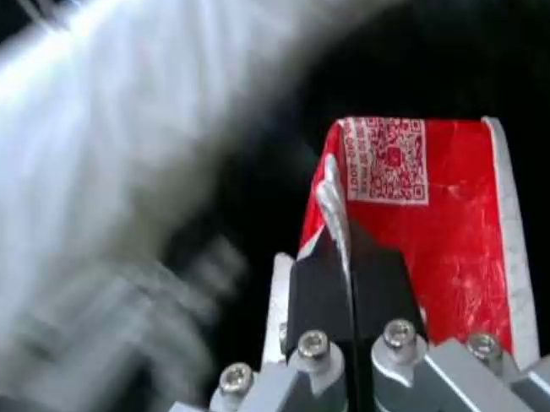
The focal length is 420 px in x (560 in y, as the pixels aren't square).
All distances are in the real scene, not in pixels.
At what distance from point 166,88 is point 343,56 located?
10.53 inches

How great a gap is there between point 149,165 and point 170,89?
75mm

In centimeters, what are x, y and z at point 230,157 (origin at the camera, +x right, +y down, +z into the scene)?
(-5.9, -5.1, 57.5)

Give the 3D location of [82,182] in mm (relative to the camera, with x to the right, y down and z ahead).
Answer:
(-217, -21, 495)

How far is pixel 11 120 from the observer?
0.489 meters

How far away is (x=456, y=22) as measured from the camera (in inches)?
28.79

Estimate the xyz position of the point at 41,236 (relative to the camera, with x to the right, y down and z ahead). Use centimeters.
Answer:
(-25.5, 2.4, 48.6)

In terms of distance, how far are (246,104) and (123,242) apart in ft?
0.659

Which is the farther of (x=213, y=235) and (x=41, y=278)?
(x=213, y=235)

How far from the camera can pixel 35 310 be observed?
1.625ft

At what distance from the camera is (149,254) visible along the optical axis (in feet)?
1.844

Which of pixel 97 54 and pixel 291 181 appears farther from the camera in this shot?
pixel 291 181

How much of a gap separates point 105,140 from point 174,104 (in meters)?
0.086

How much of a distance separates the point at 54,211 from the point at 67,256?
0.132ft

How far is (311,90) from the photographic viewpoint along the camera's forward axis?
61.5 cm

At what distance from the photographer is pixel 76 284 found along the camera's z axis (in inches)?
19.95

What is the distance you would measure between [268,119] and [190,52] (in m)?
0.125

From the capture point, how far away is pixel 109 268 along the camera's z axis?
526 mm

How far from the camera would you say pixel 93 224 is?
1.646 ft

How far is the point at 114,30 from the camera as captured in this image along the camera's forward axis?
1.714 ft
